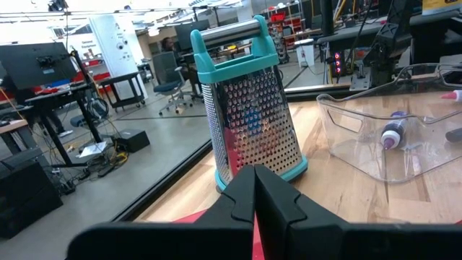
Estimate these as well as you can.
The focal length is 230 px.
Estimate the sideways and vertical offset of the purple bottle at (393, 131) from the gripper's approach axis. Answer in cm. right 24.7 / down 7.0
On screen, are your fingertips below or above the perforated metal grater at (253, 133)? below
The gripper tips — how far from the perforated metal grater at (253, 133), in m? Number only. 0.226
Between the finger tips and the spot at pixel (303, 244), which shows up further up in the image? the finger tips
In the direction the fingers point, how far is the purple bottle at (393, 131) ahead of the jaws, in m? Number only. 0.254
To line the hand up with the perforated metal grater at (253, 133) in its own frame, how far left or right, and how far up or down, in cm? right 1.8 / down 6.0
